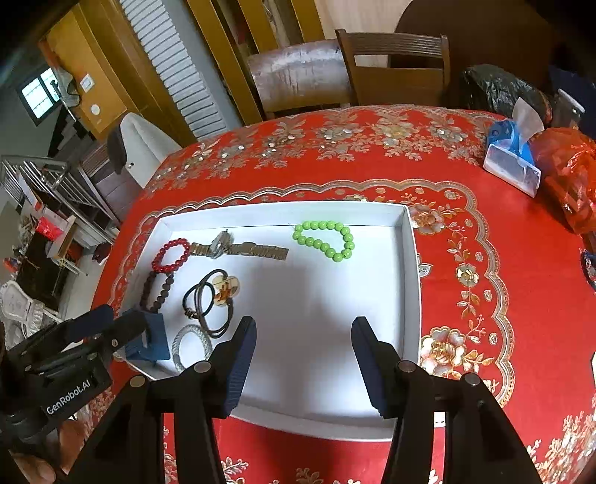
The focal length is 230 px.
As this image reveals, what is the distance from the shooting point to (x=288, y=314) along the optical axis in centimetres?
21.3

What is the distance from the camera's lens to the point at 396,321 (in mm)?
185

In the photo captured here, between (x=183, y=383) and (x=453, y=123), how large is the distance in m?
0.53

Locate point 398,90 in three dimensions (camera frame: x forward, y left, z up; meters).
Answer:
(0.556, -0.330, 0.587)

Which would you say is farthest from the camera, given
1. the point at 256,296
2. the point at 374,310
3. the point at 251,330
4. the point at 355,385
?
the point at 256,296

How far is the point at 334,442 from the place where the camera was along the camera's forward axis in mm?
148

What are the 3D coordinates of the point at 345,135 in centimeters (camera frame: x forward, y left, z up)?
(34.0, -7.6, 21.8)

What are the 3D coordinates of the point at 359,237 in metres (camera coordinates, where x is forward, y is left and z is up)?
(0.236, -0.062, 0.028)

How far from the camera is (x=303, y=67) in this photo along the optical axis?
0.58m

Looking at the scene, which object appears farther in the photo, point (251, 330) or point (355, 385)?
point (355, 385)

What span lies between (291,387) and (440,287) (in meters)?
0.17

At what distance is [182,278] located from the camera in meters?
0.27

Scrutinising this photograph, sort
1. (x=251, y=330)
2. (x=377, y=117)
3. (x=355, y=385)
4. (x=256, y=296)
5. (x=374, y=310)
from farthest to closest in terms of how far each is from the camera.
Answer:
(x=377, y=117) > (x=256, y=296) > (x=374, y=310) > (x=355, y=385) > (x=251, y=330)

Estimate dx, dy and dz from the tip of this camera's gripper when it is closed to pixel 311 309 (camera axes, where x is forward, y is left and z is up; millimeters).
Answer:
(81, -9, -5)

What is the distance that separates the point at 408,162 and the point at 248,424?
372 mm

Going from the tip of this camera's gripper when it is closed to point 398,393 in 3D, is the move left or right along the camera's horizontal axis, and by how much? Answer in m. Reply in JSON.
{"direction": "right", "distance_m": 0.033}

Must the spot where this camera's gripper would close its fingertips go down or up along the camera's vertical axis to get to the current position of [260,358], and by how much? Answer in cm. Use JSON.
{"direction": "down", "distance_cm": 5.0}

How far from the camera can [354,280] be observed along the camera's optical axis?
0.21m

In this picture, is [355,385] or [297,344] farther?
[297,344]

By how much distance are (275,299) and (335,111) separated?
40.2 cm

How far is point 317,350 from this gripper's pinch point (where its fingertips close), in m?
0.07

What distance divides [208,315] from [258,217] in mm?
125

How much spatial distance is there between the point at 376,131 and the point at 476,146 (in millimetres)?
186

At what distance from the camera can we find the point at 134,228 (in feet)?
1.23

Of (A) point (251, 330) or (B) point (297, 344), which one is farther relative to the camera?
(B) point (297, 344)

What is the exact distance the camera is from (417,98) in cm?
56.9

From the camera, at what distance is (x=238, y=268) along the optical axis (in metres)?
0.25
